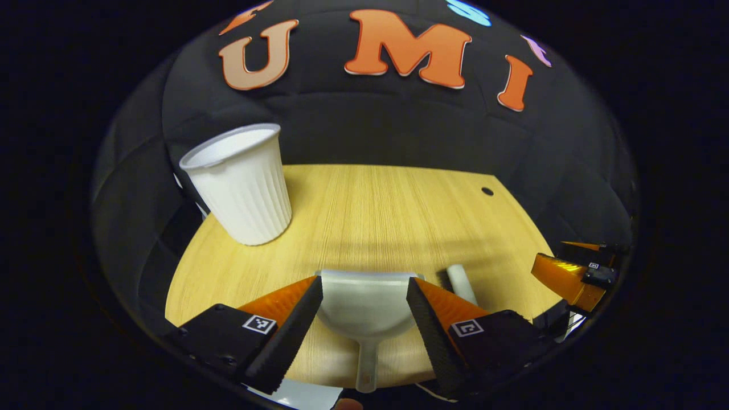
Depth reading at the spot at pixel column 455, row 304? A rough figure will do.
3 inches
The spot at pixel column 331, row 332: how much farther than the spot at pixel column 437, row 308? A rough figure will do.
3 inches
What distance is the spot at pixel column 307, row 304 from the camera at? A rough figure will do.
4 inches
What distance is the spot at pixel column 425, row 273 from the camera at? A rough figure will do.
9 inches
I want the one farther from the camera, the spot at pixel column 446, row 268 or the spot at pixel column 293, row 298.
the spot at pixel column 446, row 268
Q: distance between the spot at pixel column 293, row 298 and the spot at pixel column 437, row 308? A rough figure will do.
3 inches
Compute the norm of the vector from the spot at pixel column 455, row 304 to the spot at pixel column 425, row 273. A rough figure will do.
6 inches
